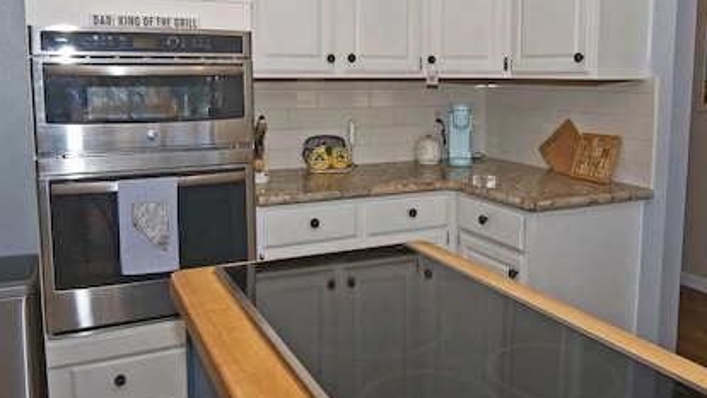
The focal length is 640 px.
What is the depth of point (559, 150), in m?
3.24
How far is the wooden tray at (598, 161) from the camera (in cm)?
300.4
